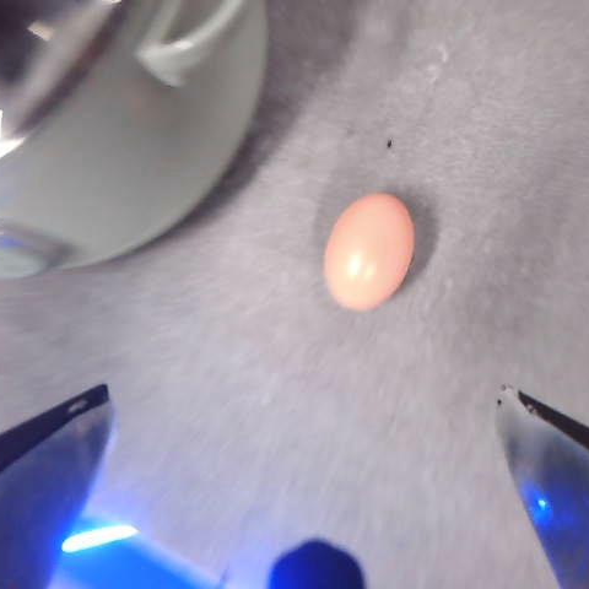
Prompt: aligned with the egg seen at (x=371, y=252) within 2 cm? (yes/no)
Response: no

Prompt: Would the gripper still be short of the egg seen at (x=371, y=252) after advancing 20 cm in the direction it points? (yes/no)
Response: no

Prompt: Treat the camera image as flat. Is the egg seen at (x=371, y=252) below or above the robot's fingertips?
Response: above

